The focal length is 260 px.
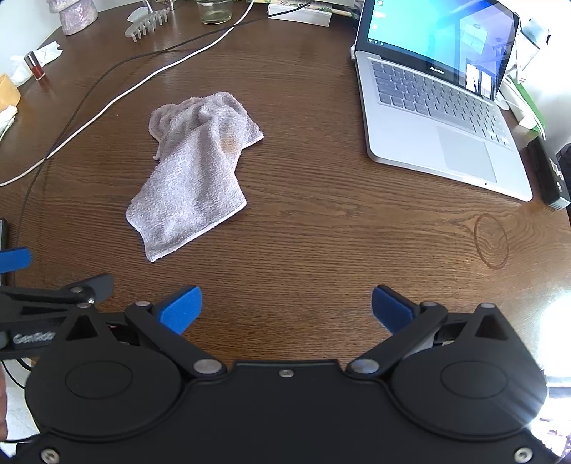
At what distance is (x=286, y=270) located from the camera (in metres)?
0.242

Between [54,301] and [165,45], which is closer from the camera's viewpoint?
[54,301]

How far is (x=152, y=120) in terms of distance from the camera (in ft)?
0.939

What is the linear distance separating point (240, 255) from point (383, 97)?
27.2 centimetres

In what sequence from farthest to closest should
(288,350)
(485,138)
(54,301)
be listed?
(485,138) → (288,350) → (54,301)

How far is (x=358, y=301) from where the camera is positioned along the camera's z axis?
0.235 meters

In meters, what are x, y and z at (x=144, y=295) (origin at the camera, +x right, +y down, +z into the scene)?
(-0.130, 0.066, 0.229)

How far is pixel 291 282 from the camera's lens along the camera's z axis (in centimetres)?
23.8

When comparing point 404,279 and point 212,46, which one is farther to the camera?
point 212,46

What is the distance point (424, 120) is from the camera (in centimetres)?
30.7

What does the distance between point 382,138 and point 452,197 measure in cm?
11.5

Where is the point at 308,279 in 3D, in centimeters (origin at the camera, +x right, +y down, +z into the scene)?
(2.6, 4.8, 24.0)

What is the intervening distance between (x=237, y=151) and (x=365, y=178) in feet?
0.455

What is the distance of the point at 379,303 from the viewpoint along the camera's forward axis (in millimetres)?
115

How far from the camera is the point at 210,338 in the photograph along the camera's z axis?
219 mm

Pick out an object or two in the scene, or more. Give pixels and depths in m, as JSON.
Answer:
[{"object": "laptop", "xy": [438, 107], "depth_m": 0.321}]

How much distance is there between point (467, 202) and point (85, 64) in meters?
0.674

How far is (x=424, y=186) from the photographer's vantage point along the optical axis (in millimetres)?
283
